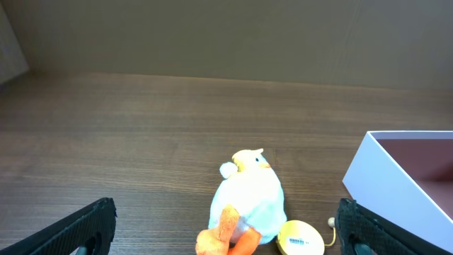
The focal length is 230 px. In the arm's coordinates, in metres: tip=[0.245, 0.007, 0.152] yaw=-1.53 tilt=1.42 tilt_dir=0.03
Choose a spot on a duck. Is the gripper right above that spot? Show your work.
Duck: at (248, 217)
Going straight down, the gripper lands: below the picture
Gap right in the picture ≈ 0.026 m
Gap up in the picture ≈ 0.069 m
Picture right, in the arm's axes = (cos(yaw), sin(yaw)) = (cos(-1.53), sin(-1.53)) = (0.041, -0.999)
Picture up, in the arm's axes = (-sin(yaw), cos(yaw)) = (0.999, 0.041)
Move = gap right · picture right + gap up · picture up = 0.026 · (0.041, -0.999) + 0.069 · (0.999, 0.041) = (0.070, -0.023) m
Goal = tip + move = (0.245, 0.007) + (0.070, -0.023) = (0.315, -0.016) m
Distance to move = √(0.070² + (-0.023)²) = 0.074 m
Lined up (within 0.02 m)? 0.074 ≥ 0.02, so no
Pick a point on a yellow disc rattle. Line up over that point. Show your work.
Yellow disc rattle: at (299, 239)
Going straight down, the gripper lands: below the picture
Gap right in the picture ≈ 0.088 m
Gap up in the picture ≈ 0.076 m
Picture right, in the arm's axes = (cos(yaw), sin(yaw)) = (cos(-1.53), sin(-1.53)) = (0.041, -0.999)
Picture up, in the arm's axes = (-sin(yaw), cos(yaw)) = (0.999, 0.041)
Move = gap right · picture right + gap up · picture up = 0.088 · (0.041, -0.999) + 0.076 · (0.999, 0.041) = (0.080, -0.085) m
Goal = tip + move = (0.245, 0.007) + (0.080, -0.085) = (0.325, -0.078) m
Distance to move = √(0.080² + (-0.085)²) = 0.117 m
Lined up to begin with (within 0.02 m)? 0.117 ≥ 0.02, so no
